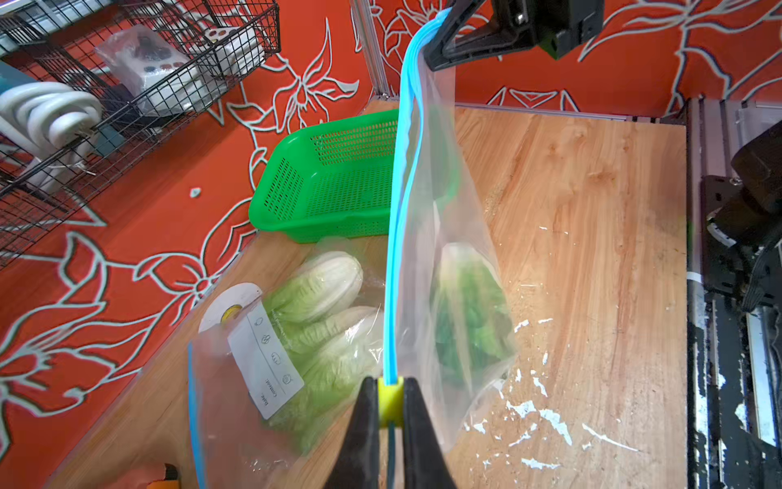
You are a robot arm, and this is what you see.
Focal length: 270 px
| the white label @ (273,379) width | 2.2 inches |
| the blue strip @ (397,219) z-depth | 3.8 inches |
